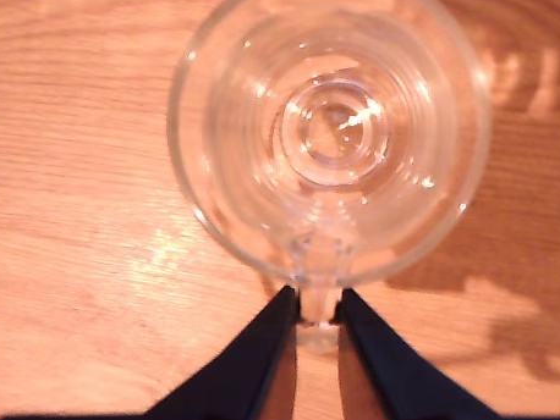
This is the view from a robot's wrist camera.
Taking 10 centimeters as the threshold, is the spot at pixel (536, 332) beyond it from the camera? Write 1 for yes and 0 for no.

1

what depth is the spot at pixel (147, 330) at
(Unit: cm) Number only.

23.7

Depth reading at the spot at pixel (417, 302) (cm)? Number only.

22.5

Am I right that the spot at pixel (115, 388) is closer to the camera than the spot at pixel (264, 325), or not? Write 1 for yes and 0 for no.

0

